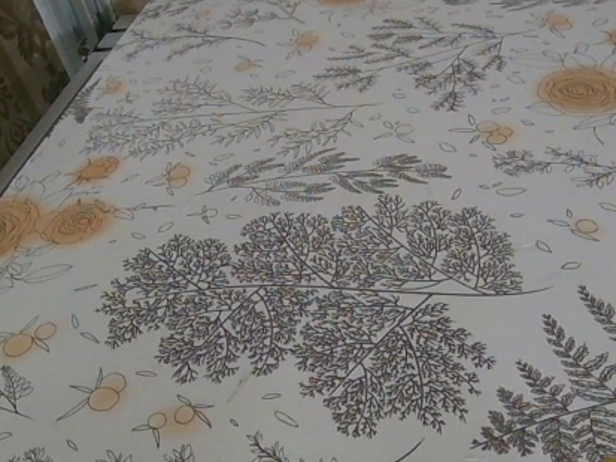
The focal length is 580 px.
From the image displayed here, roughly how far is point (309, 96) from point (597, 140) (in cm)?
13.9

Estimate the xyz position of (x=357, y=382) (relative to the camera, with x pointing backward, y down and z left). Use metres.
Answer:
(-0.182, 0.048, -0.016)

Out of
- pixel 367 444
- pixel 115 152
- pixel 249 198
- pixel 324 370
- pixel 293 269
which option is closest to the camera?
pixel 367 444

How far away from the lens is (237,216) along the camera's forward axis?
0.248 m

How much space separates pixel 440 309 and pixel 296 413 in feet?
0.202

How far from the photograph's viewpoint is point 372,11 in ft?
1.227

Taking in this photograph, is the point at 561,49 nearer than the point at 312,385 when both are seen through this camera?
No

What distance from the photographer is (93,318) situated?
217 mm

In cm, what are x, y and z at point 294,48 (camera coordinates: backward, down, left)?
(-35.3, -10.7, 0.8)

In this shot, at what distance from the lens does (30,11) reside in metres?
0.428

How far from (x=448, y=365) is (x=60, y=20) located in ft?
1.330

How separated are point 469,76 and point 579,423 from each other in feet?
0.634

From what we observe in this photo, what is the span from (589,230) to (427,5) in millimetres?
206

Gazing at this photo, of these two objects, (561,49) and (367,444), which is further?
(561,49)

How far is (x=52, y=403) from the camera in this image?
0.191 metres

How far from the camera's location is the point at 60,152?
1.004ft

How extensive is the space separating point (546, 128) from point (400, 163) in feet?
0.219

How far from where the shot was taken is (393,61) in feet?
1.065

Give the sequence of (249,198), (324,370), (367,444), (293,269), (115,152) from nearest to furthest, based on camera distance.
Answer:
(367,444)
(324,370)
(293,269)
(249,198)
(115,152)

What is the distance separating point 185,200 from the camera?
0.262 m

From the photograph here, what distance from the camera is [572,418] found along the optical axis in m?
0.165

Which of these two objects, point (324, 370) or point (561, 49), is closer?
point (324, 370)

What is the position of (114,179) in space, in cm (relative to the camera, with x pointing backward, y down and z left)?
(-28.1, -2.5, 9.4)
